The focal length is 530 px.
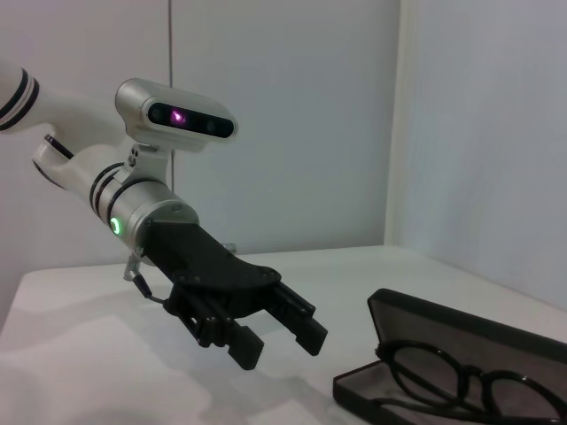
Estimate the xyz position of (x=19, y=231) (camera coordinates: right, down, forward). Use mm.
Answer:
(-352, 22, 707)

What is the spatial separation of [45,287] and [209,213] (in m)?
0.247

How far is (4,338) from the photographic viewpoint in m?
0.502

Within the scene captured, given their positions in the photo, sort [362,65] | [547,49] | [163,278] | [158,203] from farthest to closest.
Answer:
[362,65] > [163,278] > [547,49] > [158,203]

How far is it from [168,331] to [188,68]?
37.3 centimetres

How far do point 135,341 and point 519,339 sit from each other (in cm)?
33.9

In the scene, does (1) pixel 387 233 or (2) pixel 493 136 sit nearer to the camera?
(2) pixel 493 136

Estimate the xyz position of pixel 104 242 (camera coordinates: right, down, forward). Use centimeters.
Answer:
(-25.9, 3.8, 75.2)

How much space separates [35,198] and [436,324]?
0.551 metres

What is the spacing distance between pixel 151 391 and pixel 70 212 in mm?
385

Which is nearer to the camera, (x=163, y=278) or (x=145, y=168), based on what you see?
(x=145, y=168)

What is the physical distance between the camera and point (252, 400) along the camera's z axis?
0.412 m

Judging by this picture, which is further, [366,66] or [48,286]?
[366,66]

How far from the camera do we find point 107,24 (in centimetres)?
68.4

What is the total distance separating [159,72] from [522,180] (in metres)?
0.484

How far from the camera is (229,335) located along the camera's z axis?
31.9 cm

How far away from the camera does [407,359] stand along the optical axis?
1.394 ft

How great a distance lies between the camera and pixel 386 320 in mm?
420

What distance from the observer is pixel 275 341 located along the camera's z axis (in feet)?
1.713

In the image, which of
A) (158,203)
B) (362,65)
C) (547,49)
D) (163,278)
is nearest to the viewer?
(158,203)

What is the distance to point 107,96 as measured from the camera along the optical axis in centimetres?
70.6

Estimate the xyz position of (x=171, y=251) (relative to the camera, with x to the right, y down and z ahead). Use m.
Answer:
(-0.081, 0.025, 0.367)

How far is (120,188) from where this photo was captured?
1.332 feet
